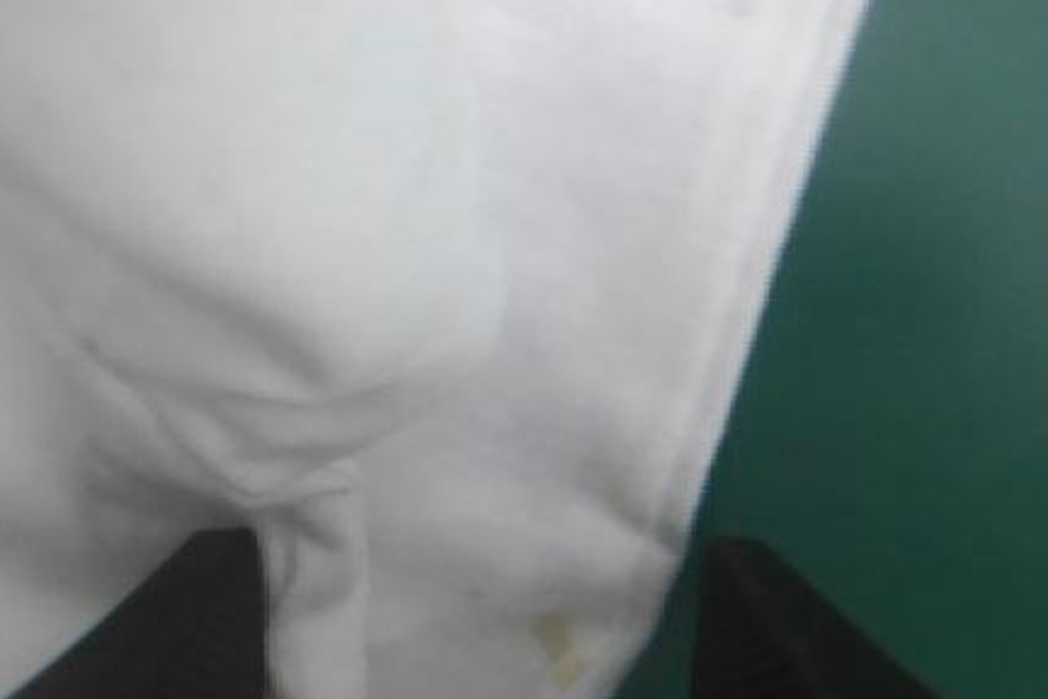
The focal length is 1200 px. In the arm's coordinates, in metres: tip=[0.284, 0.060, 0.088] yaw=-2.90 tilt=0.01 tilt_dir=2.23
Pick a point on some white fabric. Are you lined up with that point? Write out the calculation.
White fabric: at (352, 32)
Going straight down, the gripper lands at: (478, 566)
Gap right in the picture ≈ -0.013 m
Gap up in the picture ≈ 0.058 m
Picture right, in the arm's axes = (cos(yaw), sin(yaw)) = (cos(-2.90), sin(-2.90)) = (-0.971, -0.239)
Picture up, in the arm's axes = (-sin(yaw), cos(yaw)) = (0.239, -0.971)
Move = gap right * picture right + gap up * picture up = -0.013 * (-0.971, -0.239) + 0.058 * (0.239, -0.971) = (0.026, -0.053) m
New position = tip + move = (0.284, 0.060) + (0.026, -0.053) = (0.310, 0.007) m
Length of the move = sqrt(0.026^2 + (-0.053)^2) = 0.059 m
Lined up (within 0.02 m)? 0.059 >= 0.02, so no
